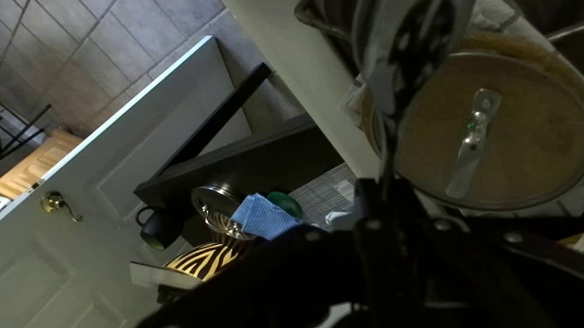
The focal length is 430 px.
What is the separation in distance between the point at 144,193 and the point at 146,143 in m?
0.271

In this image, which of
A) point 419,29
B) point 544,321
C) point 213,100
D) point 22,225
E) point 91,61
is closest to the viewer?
point 544,321

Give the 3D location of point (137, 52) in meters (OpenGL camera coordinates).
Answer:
(-0.651, 0.473, -1.853)

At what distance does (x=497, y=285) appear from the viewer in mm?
93

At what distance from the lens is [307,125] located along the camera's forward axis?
2.593ft

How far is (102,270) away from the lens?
132.9cm

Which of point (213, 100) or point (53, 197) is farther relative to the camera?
point (213, 100)

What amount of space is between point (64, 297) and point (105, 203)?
0.286 m

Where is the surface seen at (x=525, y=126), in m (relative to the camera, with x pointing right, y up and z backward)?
(0.167, 0.027, -0.304)

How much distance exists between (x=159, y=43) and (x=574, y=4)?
166.8 cm

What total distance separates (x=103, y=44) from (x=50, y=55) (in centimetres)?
44.4

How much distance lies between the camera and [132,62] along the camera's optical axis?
191.4cm

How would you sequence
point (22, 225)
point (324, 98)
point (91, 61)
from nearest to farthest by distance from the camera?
point (324, 98), point (22, 225), point (91, 61)

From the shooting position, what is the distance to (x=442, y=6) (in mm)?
127

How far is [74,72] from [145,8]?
0.740 metres

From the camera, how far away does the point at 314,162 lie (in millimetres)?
833

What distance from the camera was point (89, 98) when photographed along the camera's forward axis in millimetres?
2271

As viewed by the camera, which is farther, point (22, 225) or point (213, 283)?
point (22, 225)

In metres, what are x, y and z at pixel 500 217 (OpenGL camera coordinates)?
(0.197, -0.050, -0.399)

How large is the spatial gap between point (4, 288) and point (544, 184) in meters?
1.279

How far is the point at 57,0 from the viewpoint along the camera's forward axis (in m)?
1.870

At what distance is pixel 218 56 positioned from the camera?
1.674 m

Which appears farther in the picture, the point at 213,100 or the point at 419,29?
the point at 213,100
